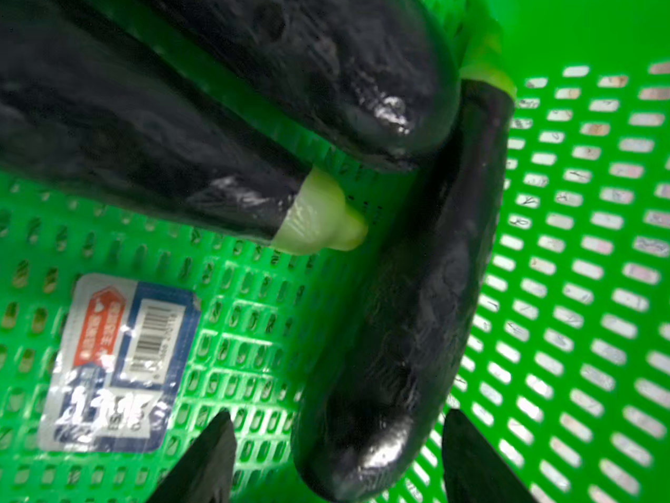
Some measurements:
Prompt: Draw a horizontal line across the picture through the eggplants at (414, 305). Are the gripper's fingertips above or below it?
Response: below

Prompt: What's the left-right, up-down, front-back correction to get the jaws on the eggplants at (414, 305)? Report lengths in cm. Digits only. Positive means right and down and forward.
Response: [2.4, -2.0, 2.2]

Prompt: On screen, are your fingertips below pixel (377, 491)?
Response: no

